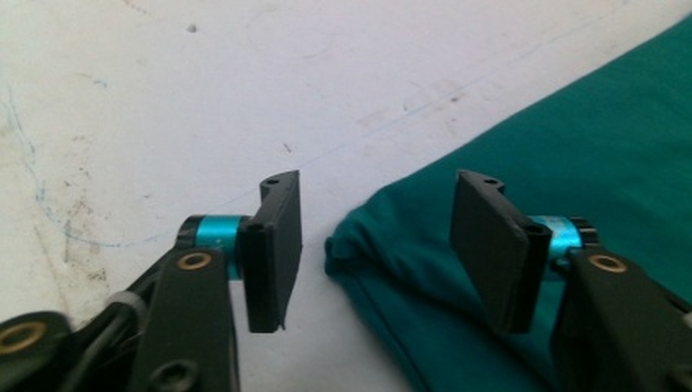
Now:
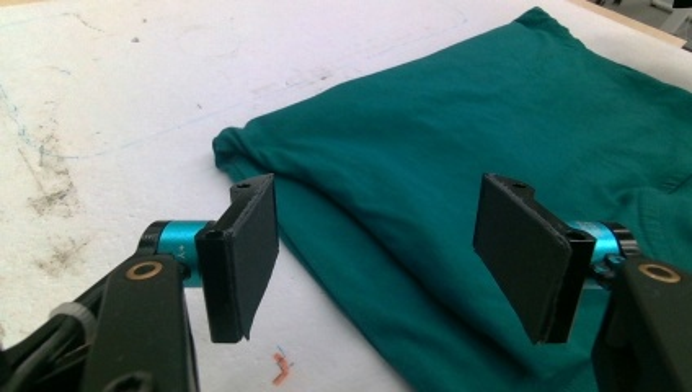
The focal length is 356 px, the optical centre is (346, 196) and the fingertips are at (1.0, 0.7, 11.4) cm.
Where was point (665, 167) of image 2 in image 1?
out of view
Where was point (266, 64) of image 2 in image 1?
[373, 73]
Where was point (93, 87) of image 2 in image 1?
[139, 110]
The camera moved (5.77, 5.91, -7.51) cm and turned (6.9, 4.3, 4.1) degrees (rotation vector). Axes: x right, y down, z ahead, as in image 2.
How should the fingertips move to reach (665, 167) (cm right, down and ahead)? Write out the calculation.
Same point in image 1: out of view, so can't triangulate
Depth by eye ≈ 24.7 cm
Right of the camera ≈ 22.4 cm
Down from the camera ≈ -2.0 cm
From the fingertips = (right, down, depth) - fingertips = (22.4, -2.0, 24.7) - (1.0, 0.7, 11.4) = (21.4, -2.7, 13.3) cm
Would the fingertips close on that exact spot? no
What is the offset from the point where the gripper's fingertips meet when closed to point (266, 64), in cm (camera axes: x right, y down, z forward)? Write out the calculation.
Same point in image 1: (373, 73)
Lens distortion: small
Corrected for the turn = (373, 73) rotated by (-6.9, -4.3, -4.1) degrees = (339, 119)
Shift in x = 339 - 266 = 73 px
Pixels from centre = 339 - 346 = -7 px
Depth = (focal length * move right - pixels from centre * move ahead) / shift = (356 * 5.77 - (-7) * (-7.51)) / 73 = (2054.12 - 52.57) / 73 = 2001.55 / 73 = 27.4 cm
Right of the camera = (x - centre x) * depth / focal length = (266 - 346) * 27.4 / 356 = -6.2 cm
Down from the camera = (y - centre y) * depth / focal length = (64 - 196) * 27.4 / 356 = -10.2 cm
From the fingertips = (right, down, depth) - fingertips = (-6.2, -10.2, 27.4) - (1.0, 0.7, 11.4) = (-7.2, -10.9, 16.0) cm
Would the fingertips close on that exact spot? no
